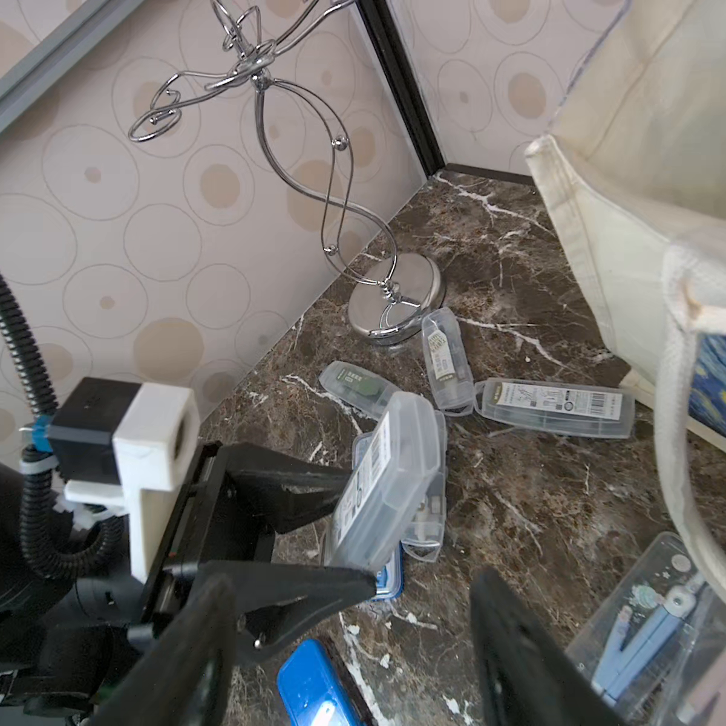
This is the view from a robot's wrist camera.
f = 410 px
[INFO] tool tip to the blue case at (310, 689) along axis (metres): 0.133
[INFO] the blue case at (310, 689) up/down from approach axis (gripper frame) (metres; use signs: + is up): -0.307
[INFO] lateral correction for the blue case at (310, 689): left
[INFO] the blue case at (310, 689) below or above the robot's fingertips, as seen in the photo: below
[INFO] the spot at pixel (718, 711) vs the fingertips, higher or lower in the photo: lower
